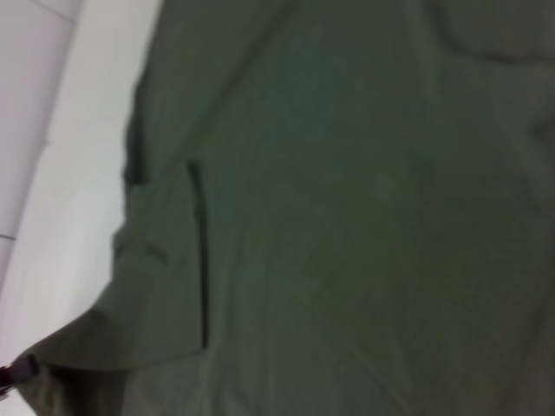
Prompt: In terms of depth, which comes first from the camera: the shirt at (364,209) or the point at (288,194)? Answer in a sentence.
Response: Of the shirt at (364,209) and the point at (288,194), the camera is closer to the shirt at (364,209).

Prompt: Would you say the point at (284,87) is behind the point at (32,65), depth-wise, from the camera's view? Yes or no?
Response: No

Prompt: Tell me the distance between the point at (288,194) and the shirt at (364,209). Report lengths in inches. Answer in a sentence.
Response: The real-world distance between the point at (288,194) and the shirt at (364,209) is approximately 3.0 inches.

Prompt: What's the spatial distance between the point at (191,334) and the point at (174,364)? Report lengths in inches. Answer in a sentence.
Response: The distance of the point at (191,334) from the point at (174,364) is about 1.2 inches.

Prompt: What's the z-distance of the point at (174,364) from the camera? Report lengths in inches. Answer in a sentence.
Response: The point at (174,364) is at a depth of 17.0 inches.

Prompt: The point at (427,326) closer than 7 inches to the lens? Yes or no?
Response: No

Prompt: Estimate depth: the point at (191,334). Report lengths in inches. Answer in a sentence.
Response: Looking through the camera, the point at (191,334) is about 16.9 inches away.

